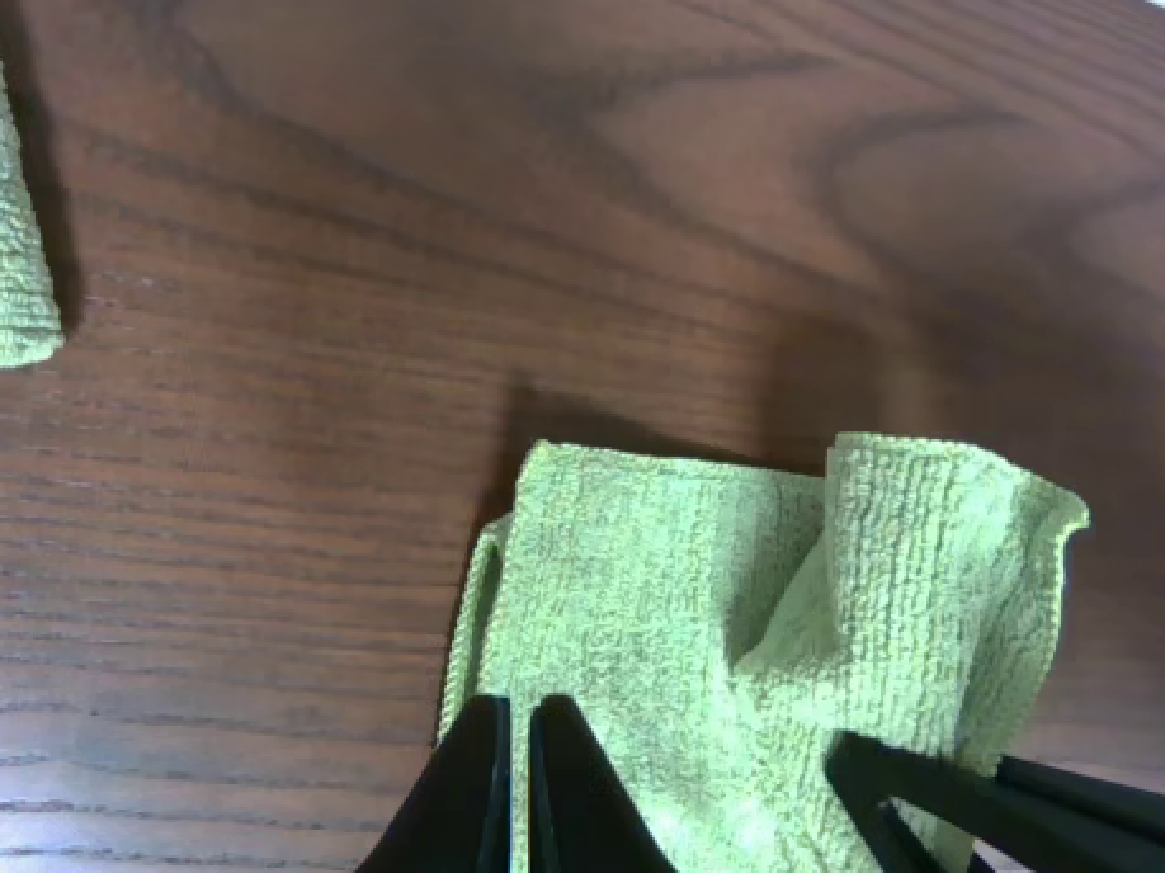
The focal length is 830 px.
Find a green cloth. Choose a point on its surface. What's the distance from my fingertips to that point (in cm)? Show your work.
Where the fingertips would meet: pixel (506, 734), depth ~ 9.5 cm
Green cloth: pixel (757, 610), depth ~ 23.2 cm
Forward = object depth - fingertip depth = 23.2 - 9.5 = 13.7 cm
Right of the fingertips ~ 6.9 cm
Down from the fingertips ~ 1.4 cm
Total distance = sqrt(forward**2 + right**2 + down**2) = sqrt(13.7**2 + 6.9**2 + 1.4**2) = 15.4 cm
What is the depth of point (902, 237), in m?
0.28
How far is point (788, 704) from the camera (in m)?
0.21
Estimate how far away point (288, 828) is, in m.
0.20
